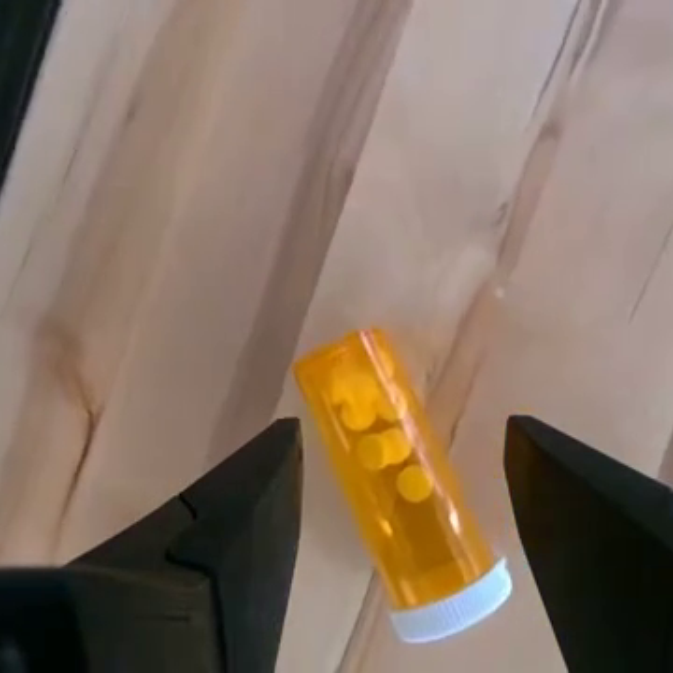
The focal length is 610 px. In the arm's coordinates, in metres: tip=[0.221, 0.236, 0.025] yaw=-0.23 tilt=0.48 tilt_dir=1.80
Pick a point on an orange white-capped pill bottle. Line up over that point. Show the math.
Orange white-capped pill bottle: pixel (399, 488)
Where the gripper would land: (425, 432)
Error right in the image ≈ -0.006 m
Error up in the image ≈ -0.011 m
Image right, in the arm's axes = (cos(yaw), sin(yaw)) = (cos(-0.23), sin(-0.23)) = (0.974, -0.228)
Image up, in the arm's axes = (-sin(yaw), cos(yaw)) = (0.228, 0.974)
Move = error right · image right + error up · image up = -0.006 · (0.974, -0.228) + (-0.011) · (0.228, 0.974) = (-0.008, -0.009) m
New position = tip + move = (0.221, 0.236) + (-0.008, -0.009) = (0.213, 0.227) m
Distance to move = √((-0.008)² + (-0.009)²) = 0.012 m
Lined up already (within 0.02 m)? 0.012 < 0.02, so yes
